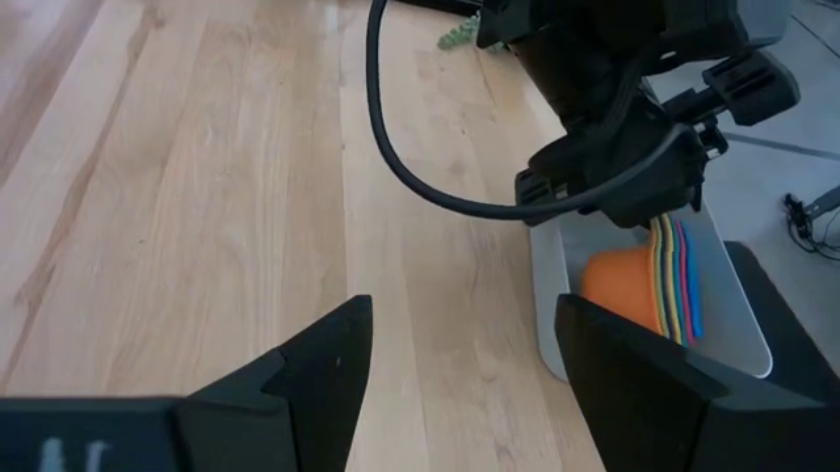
To line up with the nested measuring cups at column 658, row 291, should the gripper head left or head right?

Right

gripper close to the basket at column 735, row 327: should it move right or left to back off?

Left

